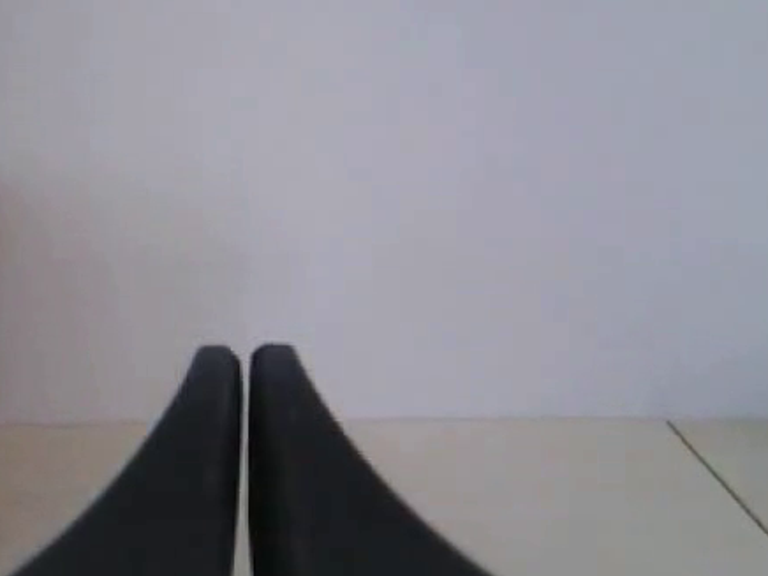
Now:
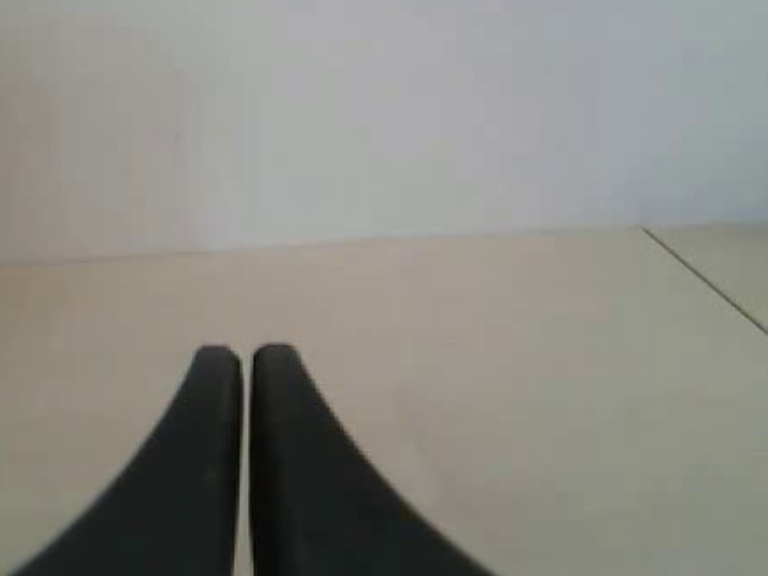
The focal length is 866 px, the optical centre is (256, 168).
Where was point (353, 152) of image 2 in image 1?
[388, 331]
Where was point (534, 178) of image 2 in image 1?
[564, 363]
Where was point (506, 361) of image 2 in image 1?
[536, 565]
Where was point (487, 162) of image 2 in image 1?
[517, 346]
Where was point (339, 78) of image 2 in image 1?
[376, 263]
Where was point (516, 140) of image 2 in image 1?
[546, 326]
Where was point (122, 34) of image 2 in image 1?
[176, 217]
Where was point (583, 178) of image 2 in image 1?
[612, 365]
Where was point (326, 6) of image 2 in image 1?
[367, 198]
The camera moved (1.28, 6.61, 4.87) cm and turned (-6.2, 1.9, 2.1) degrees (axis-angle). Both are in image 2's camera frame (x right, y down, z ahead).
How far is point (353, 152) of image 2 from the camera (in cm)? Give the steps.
Same point in image 1: (388, 331)
Lens distortion: small
With the camera's turn undone = (388, 331) rotated by (6.2, -1.9, -2.1) degrees = (361, 231)
Shift in y = 231 - 152 = 79 px
Pixels from centre = 231 - 168 = 63 px
Depth = (focal length * move down - pixels from centre * move ahead) / shift = (866 * 6.61 - 63 * 4.87) / 79 = (5724.26 - 306.81) / 79 = 5417.45 / 79 = 68.6 cm
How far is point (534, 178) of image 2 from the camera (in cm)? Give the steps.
Same point in image 1: (564, 363)
Lens distortion: small
With the camera's turn undone = (564, 363) rotated by (6.2, -1.9, -2.1) degrees = (532, 254)
Shift in y = 254 - 178 = 76 px
Pixels from centre = 254 - 168 = 86 px
Depth = (focal length * move down - pixels from centre * move ahead) / shift = (866 * 6.61 - 86 * 4.87) / 76 = (5724.26 - 418.82) / 76 = 5305.44 / 76 = 69.8 cm
